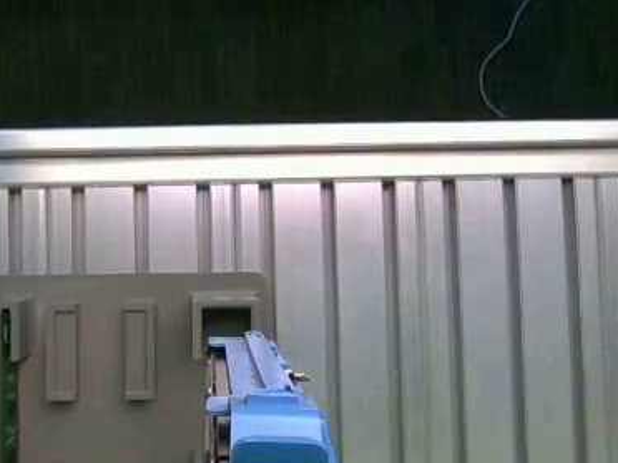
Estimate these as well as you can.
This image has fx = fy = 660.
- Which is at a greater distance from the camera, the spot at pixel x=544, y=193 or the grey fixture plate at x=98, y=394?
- the spot at pixel x=544, y=193
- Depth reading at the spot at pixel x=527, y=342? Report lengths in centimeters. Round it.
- 44 cm
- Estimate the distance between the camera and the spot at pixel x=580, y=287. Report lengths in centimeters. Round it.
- 45 cm
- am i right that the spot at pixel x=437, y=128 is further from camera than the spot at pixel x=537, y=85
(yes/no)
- no
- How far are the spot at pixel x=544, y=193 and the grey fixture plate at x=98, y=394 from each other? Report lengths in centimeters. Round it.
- 31 cm
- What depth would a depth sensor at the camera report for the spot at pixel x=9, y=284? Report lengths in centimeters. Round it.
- 38 cm
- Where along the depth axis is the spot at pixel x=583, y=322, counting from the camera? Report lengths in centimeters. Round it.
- 45 cm
